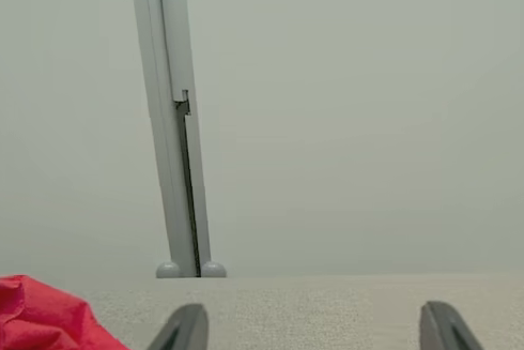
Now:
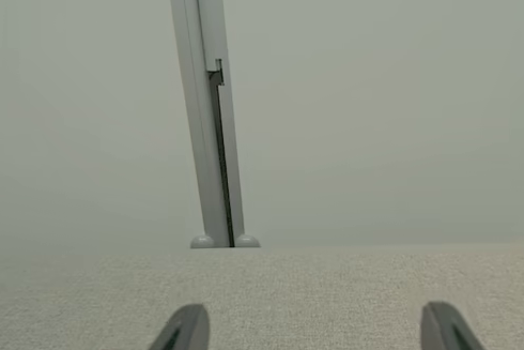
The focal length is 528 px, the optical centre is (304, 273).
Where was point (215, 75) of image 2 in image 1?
[182, 105]
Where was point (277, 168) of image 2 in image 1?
[243, 196]
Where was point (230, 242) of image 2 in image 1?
[196, 271]
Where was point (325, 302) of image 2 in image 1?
[282, 335]
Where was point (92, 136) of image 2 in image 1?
[57, 163]
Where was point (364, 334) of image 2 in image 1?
out of view
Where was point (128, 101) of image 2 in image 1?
[95, 128]
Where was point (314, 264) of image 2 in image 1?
[274, 296]
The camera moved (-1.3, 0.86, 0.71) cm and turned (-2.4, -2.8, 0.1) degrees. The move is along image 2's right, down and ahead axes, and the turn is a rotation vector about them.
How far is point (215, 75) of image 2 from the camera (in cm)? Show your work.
In image 1: (182, 105)
Lens distortion: small
Corrected for the turn = (182, 105) rotated by (2.4, 2.8, -0.1) degrees = (207, 82)
Disparity in x = 207 - 215 = -8 px, too small to triangulate
Depth by eye: about 75.4 cm
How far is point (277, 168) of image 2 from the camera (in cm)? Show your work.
In image 1: (243, 196)
Lens distortion: small
Corrected for the turn = (243, 196) rotated by (2.4, 2.8, -0.1) degrees = (269, 174)
Disparity in x = 269 - 277 = -8 px, too small to triangulate
Depth by eye: about 80.6 cm
